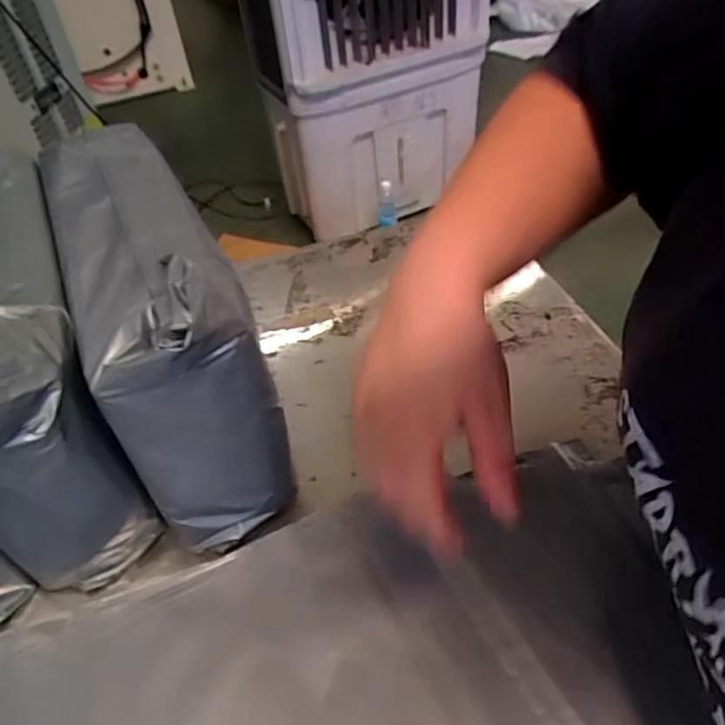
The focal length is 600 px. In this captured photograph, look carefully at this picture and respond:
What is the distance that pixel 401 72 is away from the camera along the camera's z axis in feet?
7.622

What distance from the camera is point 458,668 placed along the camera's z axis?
0.330m

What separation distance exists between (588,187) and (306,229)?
2.291 metres

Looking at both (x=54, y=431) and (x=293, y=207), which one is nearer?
(x=54, y=431)

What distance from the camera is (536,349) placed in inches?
20.60

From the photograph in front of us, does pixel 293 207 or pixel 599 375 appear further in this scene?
pixel 293 207

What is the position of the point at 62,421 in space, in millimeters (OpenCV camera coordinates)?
(-153, 30, 302)

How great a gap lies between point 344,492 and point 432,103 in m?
2.441

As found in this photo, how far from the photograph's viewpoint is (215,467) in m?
0.352

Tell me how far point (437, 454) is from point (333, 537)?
0.392 feet

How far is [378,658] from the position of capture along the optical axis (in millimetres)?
337

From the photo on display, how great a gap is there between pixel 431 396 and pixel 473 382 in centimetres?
2.2

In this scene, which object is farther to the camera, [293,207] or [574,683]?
[293,207]

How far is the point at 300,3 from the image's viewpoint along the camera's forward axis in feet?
5.502

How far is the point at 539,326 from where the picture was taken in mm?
549

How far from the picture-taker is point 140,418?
1.017 feet

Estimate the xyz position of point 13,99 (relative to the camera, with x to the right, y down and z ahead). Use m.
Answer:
(-0.757, -0.570, 1.291)

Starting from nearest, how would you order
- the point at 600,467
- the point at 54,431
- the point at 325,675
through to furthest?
the point at 54,431, the point at 325,675, the point at 600,467

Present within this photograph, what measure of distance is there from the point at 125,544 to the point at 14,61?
1409mm

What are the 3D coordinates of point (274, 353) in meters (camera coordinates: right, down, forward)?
(-0.081, -0.008, 0.545)

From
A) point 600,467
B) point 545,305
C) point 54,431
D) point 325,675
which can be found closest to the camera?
point 54,431

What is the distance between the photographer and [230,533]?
0.394 m

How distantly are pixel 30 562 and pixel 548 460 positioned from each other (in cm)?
35.2
